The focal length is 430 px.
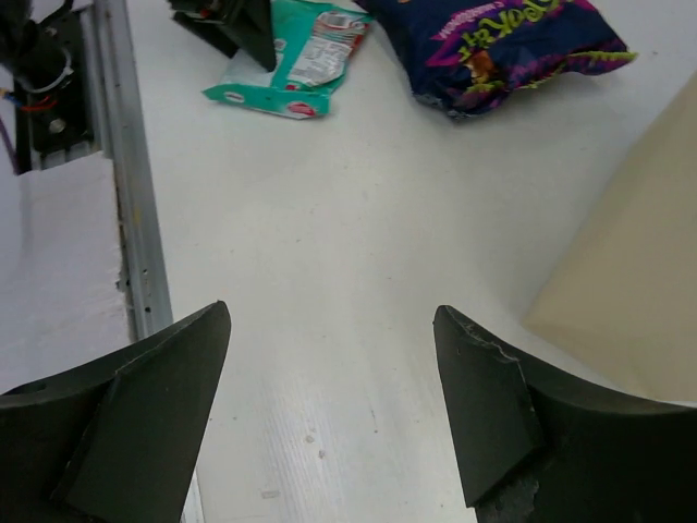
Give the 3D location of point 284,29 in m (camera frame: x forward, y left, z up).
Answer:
(0.464, 0.070, 0.261)

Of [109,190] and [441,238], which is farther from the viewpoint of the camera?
[109,190]

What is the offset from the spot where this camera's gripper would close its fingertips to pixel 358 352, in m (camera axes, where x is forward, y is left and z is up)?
(0.220, -0.015, -0.056)

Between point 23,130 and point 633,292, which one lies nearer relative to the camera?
point 633,292

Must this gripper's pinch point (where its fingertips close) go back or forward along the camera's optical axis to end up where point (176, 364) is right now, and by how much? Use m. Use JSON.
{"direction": "back", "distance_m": 0.046}

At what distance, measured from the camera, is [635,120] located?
0.403 meters

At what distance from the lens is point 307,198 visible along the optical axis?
0.423 m

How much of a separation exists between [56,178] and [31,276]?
0.116 meters

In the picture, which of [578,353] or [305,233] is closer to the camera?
[578,353]

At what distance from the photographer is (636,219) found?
0.367 meters

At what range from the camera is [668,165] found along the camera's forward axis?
37.7 cm

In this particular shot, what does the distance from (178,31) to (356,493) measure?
54.9 centimetres

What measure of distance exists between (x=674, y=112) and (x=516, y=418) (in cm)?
45.8

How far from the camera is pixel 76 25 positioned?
1.785 feet

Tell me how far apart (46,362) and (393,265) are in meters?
0.343

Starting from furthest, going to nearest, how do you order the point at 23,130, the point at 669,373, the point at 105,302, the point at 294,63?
the point at 23,130 → the point at 294,63 → the point at 105,302 → the point at 669,373

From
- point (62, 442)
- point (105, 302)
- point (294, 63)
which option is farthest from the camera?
point (294, 63)

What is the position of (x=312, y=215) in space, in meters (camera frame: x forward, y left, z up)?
(0.416, 0.036, 0.051)

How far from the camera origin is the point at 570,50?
36.4cm

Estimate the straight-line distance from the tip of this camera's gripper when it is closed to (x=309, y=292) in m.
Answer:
0.244

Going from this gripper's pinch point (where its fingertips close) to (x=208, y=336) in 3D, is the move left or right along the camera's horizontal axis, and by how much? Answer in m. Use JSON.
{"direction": "left", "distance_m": 0.036}

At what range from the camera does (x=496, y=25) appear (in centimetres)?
38.7

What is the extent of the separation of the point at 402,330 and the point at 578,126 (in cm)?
26.2

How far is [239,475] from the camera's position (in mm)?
350

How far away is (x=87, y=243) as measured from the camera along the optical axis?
1.439 ft

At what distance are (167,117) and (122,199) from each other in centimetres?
10.6

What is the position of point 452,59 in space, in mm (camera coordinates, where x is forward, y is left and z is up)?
(391, -96, 193)
